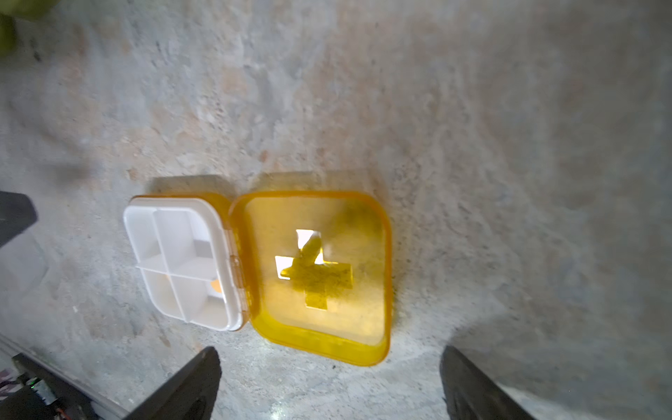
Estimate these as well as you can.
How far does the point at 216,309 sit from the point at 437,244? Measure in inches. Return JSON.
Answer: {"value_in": 5.1}
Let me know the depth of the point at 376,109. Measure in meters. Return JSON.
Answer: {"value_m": 0.081}
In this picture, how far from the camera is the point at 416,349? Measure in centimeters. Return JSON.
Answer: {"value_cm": 10.3}
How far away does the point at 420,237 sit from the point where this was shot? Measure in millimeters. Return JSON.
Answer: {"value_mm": 88}
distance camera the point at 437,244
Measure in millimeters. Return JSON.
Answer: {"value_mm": 87}
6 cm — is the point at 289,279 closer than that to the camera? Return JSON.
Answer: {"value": false}
